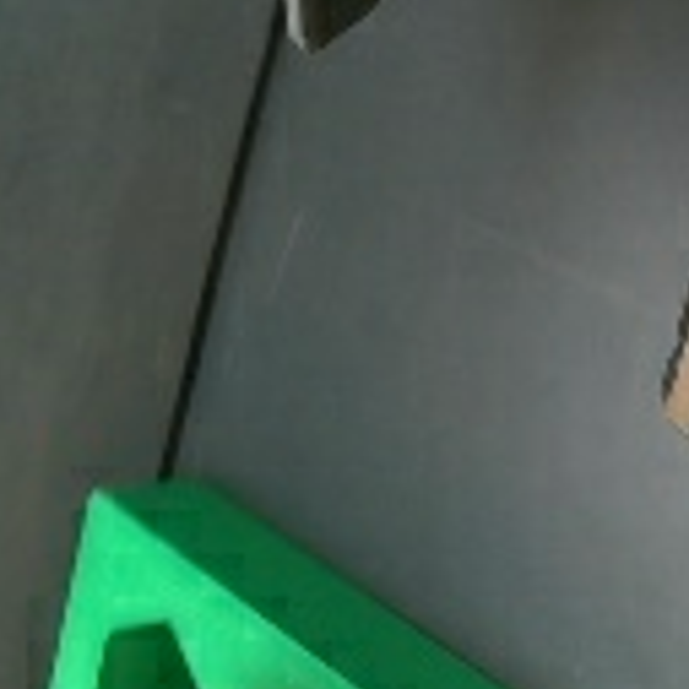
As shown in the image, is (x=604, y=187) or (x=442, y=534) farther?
(x=442, y=534)

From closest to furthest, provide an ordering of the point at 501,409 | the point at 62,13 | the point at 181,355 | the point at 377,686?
1. the point at 377,686
2. the point at 501,409
3. the point at 62,13
4. the point at 181,355

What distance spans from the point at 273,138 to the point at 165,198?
0.043 metres

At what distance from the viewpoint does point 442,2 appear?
0.284m

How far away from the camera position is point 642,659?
241 mm

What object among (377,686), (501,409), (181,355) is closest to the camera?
(377,686)

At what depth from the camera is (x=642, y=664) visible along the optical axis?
0.240m

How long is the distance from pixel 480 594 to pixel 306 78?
151 millimetres

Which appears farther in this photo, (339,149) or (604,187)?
(339,149)

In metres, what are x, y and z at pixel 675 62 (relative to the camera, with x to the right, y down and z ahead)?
(0.098, -0.063, 0.241)

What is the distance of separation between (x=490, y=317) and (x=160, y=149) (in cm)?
12.9

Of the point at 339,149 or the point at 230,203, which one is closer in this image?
the point at 339,149

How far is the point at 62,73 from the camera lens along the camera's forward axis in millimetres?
303

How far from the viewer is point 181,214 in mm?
321

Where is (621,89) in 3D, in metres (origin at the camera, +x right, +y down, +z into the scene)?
(0.084, -0.058, 0.250)

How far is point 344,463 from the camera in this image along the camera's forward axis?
0.299m

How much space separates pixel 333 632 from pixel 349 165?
0.395ft

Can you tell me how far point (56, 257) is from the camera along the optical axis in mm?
314

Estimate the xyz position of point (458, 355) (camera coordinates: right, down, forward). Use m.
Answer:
(0.038, 0.003, 0.276)

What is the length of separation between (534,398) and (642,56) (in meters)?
0.085

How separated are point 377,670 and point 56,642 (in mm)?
153

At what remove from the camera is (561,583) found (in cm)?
25.5

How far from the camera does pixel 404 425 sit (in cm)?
28.7
